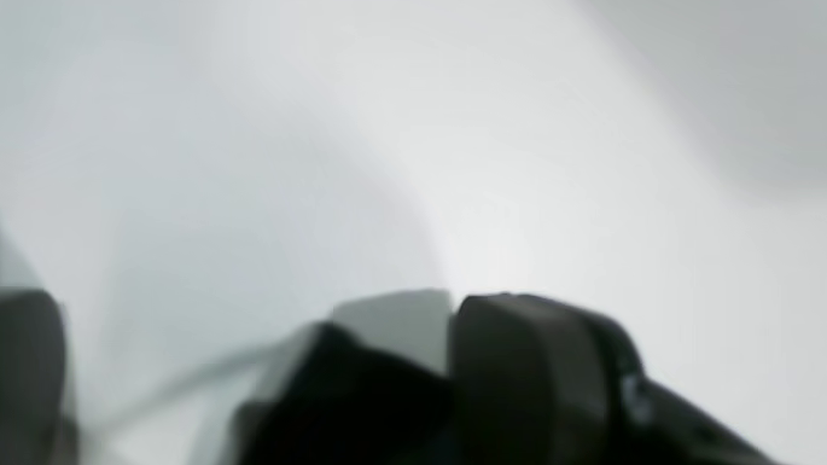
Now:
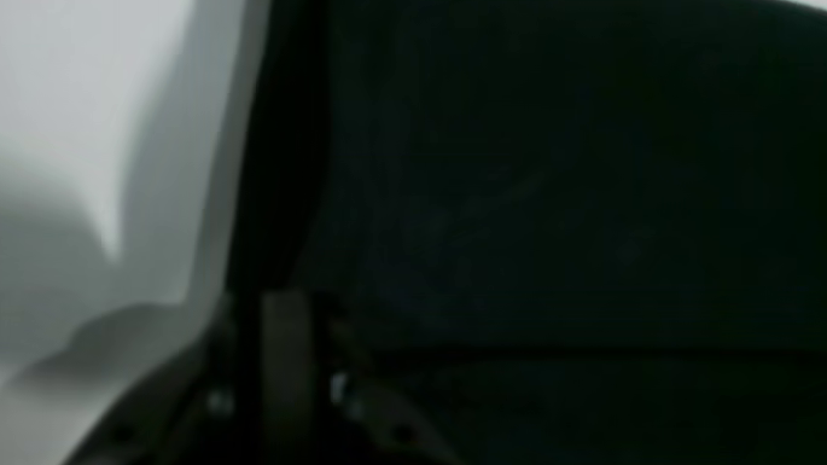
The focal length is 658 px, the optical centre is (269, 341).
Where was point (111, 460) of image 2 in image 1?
on the gripper
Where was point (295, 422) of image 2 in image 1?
moved
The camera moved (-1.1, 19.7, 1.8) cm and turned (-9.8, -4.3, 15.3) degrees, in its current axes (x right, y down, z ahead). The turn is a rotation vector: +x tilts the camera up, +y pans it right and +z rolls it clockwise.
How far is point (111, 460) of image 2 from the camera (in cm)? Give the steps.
Match in image 1: it moves with the camera, so can't triangulate
Estimated depth ≈ 7.8 cm
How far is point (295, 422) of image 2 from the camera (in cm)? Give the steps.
Match in image 1: it moved, so can't triangulate
Estimated depth ≈ 9.6 cm
